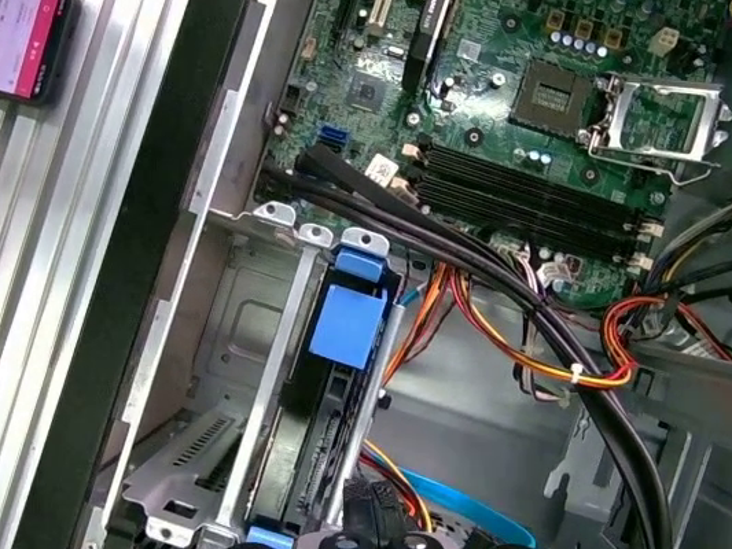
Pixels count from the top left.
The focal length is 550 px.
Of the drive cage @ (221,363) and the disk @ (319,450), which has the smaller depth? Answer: The disk.
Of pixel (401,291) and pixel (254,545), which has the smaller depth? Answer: Pixel (254,545).
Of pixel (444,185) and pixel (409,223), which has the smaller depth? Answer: Pixel (409,223).
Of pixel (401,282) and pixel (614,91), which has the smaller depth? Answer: Pixel (401,282).
